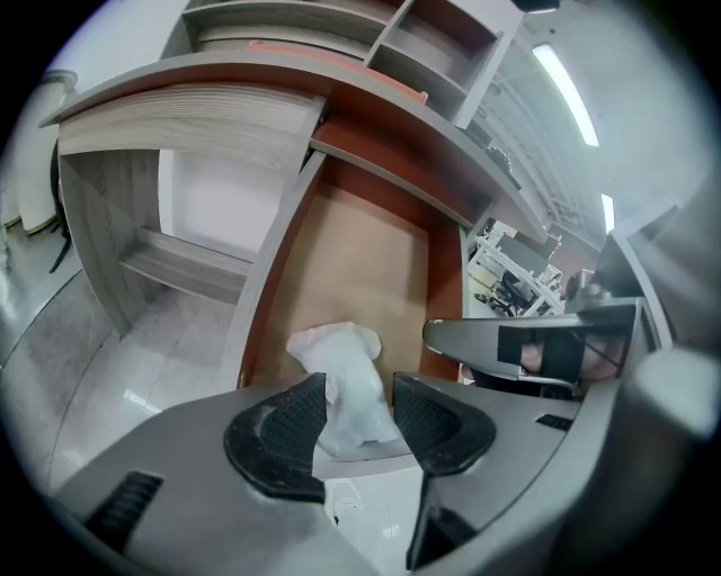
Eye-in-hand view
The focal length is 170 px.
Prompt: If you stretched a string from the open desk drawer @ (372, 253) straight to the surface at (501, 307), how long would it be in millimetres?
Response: 3151 mm

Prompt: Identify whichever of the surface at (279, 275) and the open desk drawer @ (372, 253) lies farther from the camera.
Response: the open desk drawer @ (372, 253)

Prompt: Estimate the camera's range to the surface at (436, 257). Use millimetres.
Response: 221 mm

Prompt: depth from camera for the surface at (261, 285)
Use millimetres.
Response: 93 mm

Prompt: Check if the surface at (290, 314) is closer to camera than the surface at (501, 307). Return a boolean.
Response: true

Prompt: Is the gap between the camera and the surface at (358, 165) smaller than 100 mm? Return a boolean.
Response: false

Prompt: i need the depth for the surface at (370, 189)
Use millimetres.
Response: 198 mm

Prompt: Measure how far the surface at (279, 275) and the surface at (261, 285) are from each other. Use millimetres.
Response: 52 mm

